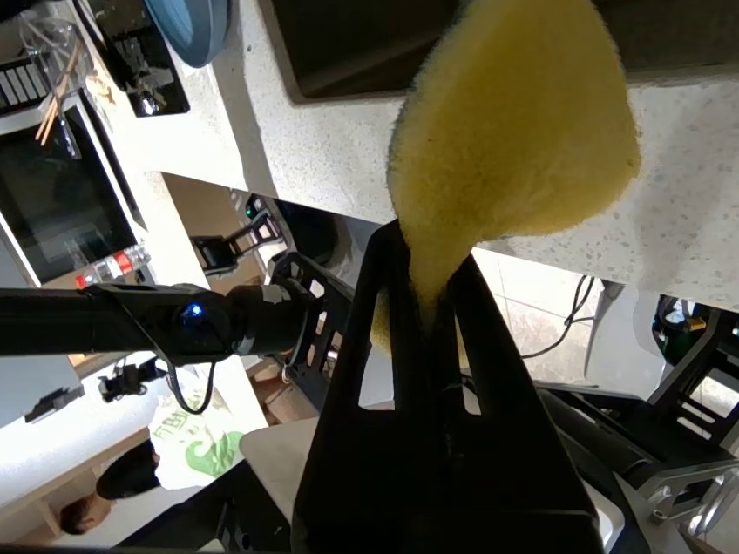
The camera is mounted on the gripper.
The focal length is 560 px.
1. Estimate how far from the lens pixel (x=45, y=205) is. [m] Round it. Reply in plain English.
I'd say 1.29 m.
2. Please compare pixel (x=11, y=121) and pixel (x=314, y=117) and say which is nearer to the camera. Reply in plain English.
Pixel (x=314, y=117) is closest.
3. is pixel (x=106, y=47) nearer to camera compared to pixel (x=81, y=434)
yes
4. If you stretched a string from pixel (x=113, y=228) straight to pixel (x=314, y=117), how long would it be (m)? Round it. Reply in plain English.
Estimated: 1.10 m.
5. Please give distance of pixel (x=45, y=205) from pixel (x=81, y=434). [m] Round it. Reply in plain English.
Roughly 2.47 m in a straight line.
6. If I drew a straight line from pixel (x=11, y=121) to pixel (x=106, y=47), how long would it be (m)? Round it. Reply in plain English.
Best guess: 0.43 m.
